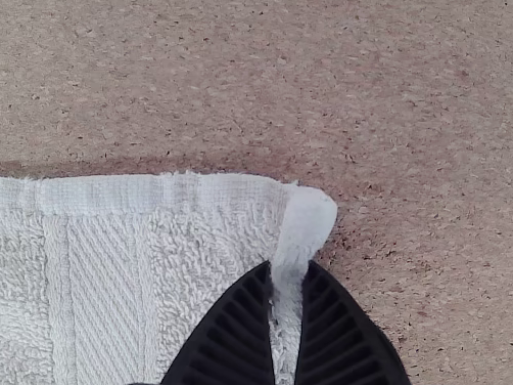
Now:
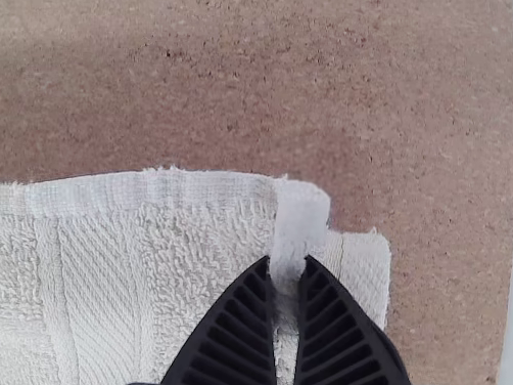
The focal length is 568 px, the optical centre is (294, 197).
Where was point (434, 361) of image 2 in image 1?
out of view
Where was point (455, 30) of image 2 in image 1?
out of view
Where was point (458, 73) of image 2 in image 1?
out of view
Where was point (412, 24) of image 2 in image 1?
[477, 290]
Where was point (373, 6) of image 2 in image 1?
[419, 270]
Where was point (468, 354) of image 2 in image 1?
out of view
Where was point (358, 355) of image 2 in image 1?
on the gripper
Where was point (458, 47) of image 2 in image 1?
out of view
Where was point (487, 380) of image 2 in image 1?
out of view
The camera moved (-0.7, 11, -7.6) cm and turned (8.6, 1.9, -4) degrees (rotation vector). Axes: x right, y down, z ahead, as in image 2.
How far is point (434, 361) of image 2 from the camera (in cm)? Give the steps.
Match in image 1: out of view, so can't triangulate
Depth by eye ≈ 18.3 cm
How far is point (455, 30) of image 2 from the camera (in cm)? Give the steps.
Match in image 1: out of view, so can't triangulate
Depth by eye ≈ 20.2 cm
